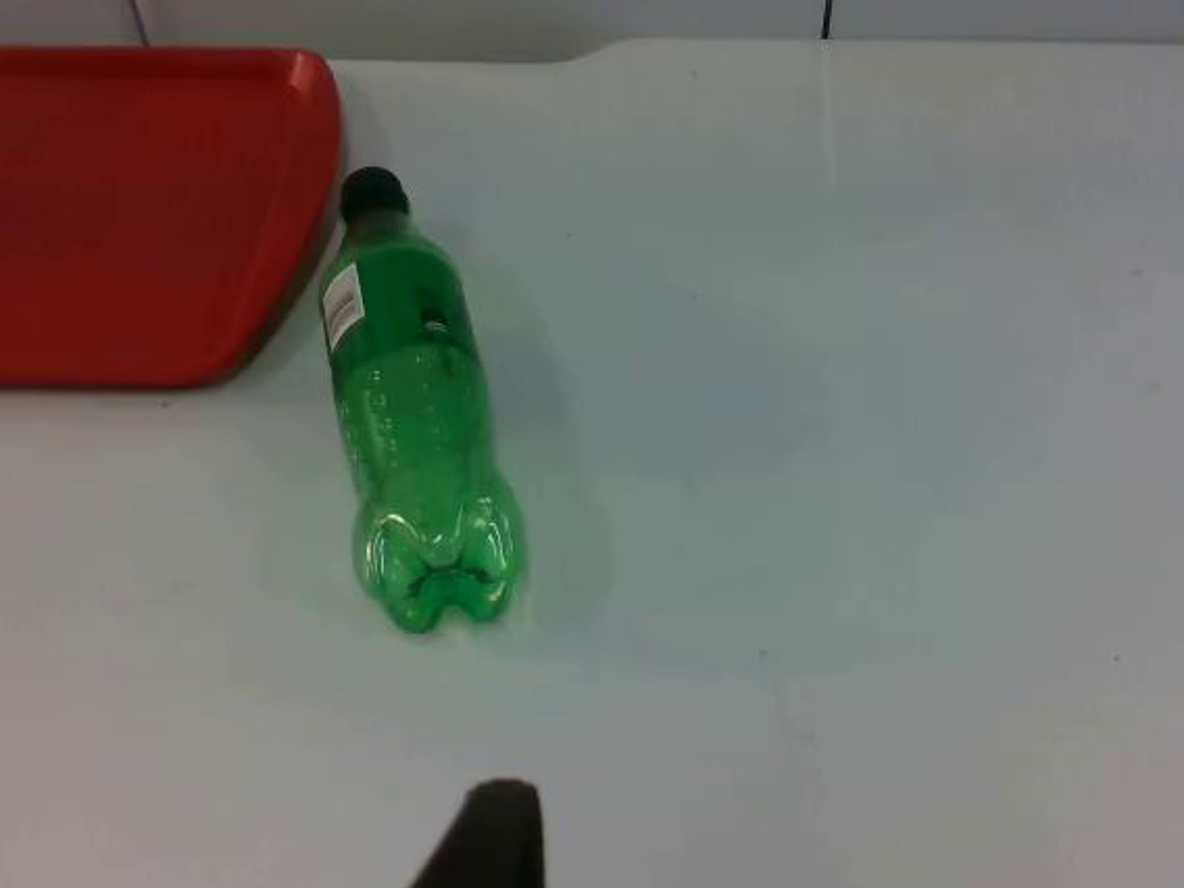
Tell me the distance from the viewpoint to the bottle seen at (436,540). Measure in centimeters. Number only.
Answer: 44.8
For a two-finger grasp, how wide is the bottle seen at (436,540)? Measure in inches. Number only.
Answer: 2.3
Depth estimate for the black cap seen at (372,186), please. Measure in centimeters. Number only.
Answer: 58.1
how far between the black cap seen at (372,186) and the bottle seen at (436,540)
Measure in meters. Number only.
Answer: 0.213
